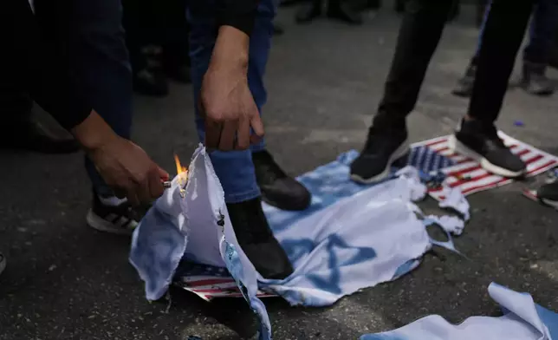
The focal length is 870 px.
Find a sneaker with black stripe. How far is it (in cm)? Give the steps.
Pixel: (486, 148)
Endpoints: (458, 129), (524, 173)
Span in pixels = √((524 − 458)² + (173 − 129)²) = 79 px
Actual span ≈ 24.3 cm
Distance from the camera = focal length × actual span / span in pixels = 870 × 24.3 / 79 = 267.6 cm
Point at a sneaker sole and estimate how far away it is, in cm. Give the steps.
Pixel: (482, 160)
Endpoints: (448, 141), (521, 176)
Span in pixels = √((521 − 448)² + (176 − 141)²) = 81 px
Actual span ≈ 25.2 cm
Distance from the camera = focal length × actual span / span in pixels = 870 × 25.2 / 81 = 270.7 cm
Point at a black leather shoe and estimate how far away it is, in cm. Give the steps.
Pixel: (258, 239)
Endpoints: (236, 203), (281, 278)
Span in pixels = √((281 − 236)² + (278 − 203)²) = 87 px
Actual span ≈ 20.8 cm
Distance from the camera = focal length × actual span / span in pixels = 870 × 20.8 / 87 = 208.0 cm
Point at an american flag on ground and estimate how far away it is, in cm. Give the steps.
Pixel: (209, 282)
Endpoints: (177, 274), (274, 296)
Span in pixels = √((274 − 177)² + (296 − 274)²) = 99 px
Actual span ≈ 23.0 cm
Distance from the camera = focal length × actual span / span in pixels = 870 × 23.0 / 99 = 202.1 cm
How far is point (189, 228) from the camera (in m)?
1.952
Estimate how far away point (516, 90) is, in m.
3.444
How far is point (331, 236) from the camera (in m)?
2.202
